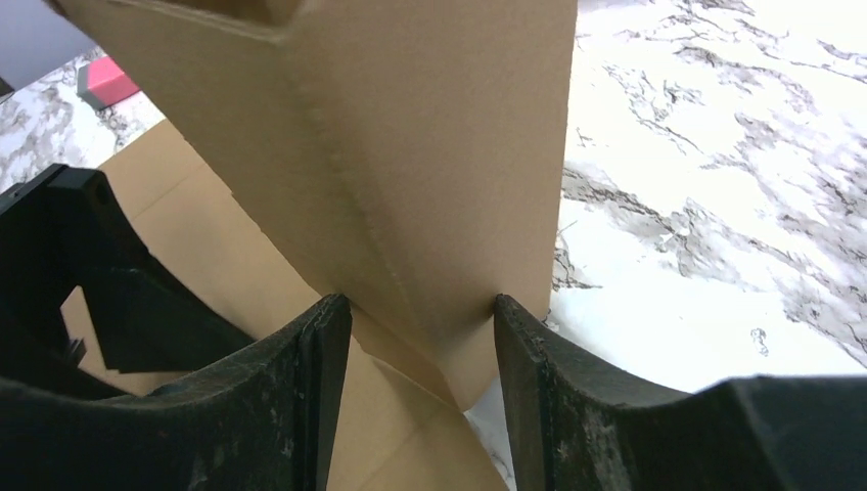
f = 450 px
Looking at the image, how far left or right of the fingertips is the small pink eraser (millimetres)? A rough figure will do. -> From here, 279mm to the left.
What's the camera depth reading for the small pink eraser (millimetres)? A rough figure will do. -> Looks like 380mm.
